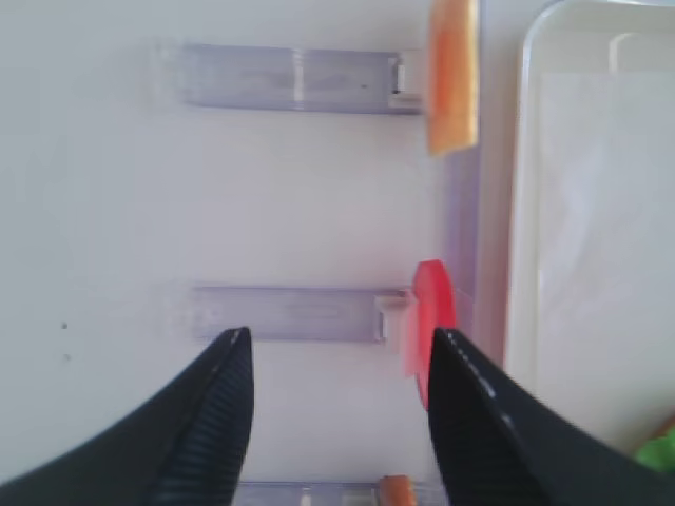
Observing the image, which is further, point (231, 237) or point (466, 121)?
point (231, 237)

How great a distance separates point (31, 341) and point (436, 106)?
275mm

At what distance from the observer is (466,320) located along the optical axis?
12.64 inches

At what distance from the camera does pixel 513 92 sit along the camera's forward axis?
1.000 ft

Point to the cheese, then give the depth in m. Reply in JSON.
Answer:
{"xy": [451, 74], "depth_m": 0.231}

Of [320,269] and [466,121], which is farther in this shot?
[320,269]

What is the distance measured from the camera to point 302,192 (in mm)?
310

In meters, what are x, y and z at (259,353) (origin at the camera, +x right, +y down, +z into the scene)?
(-0.049, 0.077, 0.321)

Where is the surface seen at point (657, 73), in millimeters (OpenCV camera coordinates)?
(188, -92, 307)

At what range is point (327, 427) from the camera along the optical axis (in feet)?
1.08

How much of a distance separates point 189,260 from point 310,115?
11.4 centimetres

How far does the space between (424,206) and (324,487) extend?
0.19 metres

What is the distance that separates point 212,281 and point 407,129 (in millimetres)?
149

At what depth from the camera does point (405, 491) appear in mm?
276

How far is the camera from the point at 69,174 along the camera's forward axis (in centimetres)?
30.5

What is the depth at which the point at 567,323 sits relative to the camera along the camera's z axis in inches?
12.78

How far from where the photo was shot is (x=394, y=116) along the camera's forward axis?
30.6cm

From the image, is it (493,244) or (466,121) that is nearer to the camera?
(466,121)
